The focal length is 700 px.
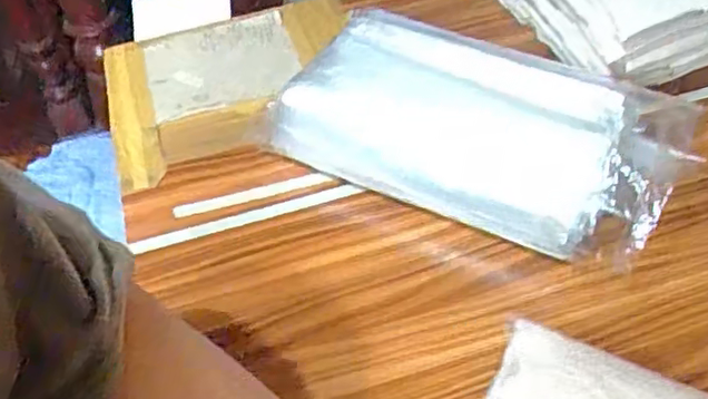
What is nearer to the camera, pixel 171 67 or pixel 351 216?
pixel 351 216

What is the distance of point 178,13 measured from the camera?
91.5 cm

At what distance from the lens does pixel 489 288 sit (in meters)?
0.55

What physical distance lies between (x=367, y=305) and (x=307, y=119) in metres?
0.17

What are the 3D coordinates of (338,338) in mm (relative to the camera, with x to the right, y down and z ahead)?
(-11, 104, 530)

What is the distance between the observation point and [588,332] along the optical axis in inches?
20.44

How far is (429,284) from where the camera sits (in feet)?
1.83

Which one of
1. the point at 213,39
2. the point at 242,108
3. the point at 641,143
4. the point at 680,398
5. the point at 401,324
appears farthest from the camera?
the point at 213,39

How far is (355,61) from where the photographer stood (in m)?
0.59

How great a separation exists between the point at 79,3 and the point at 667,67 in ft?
4.38

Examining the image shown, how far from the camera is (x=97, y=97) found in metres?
1.71

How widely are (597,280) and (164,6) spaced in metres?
0.64

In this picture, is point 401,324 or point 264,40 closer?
point 401,324

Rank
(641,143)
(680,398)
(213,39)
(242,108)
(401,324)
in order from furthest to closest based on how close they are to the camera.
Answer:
(213,39), (242,108), (641,143), (401,324), (680,398)

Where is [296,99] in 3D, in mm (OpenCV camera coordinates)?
(-49, -86, 605)

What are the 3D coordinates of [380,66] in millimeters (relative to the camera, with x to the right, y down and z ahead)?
(22, -111, 585)

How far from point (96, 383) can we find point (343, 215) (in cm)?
31.5

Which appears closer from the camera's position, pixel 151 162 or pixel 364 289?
pixel 364 289

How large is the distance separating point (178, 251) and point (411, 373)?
0.22 meters

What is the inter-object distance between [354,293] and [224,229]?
0.13 m

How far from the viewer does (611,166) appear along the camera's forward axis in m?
0.50

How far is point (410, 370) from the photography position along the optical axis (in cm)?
51.1

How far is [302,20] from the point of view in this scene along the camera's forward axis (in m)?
0.79
